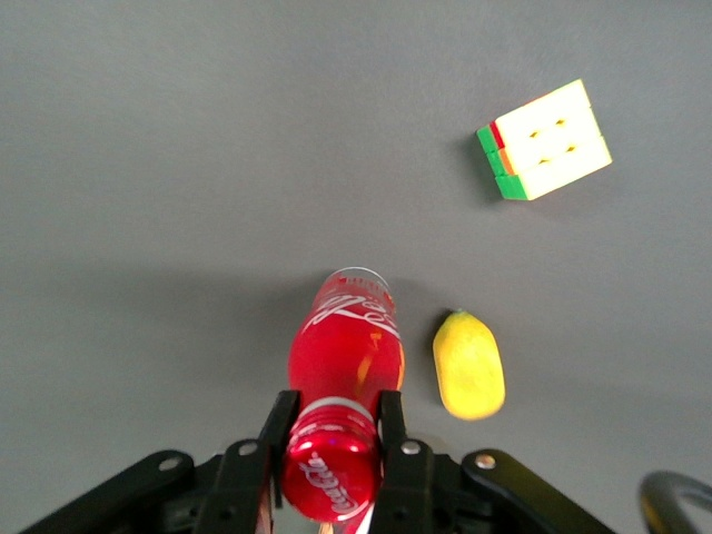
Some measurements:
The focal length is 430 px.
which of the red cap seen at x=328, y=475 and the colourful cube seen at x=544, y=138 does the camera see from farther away colourful cube
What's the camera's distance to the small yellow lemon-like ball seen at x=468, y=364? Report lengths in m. 0.307
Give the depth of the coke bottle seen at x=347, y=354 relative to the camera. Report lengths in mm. 164
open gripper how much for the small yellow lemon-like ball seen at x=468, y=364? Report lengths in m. 0.047
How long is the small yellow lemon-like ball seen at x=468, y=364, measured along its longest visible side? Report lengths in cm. 8.1
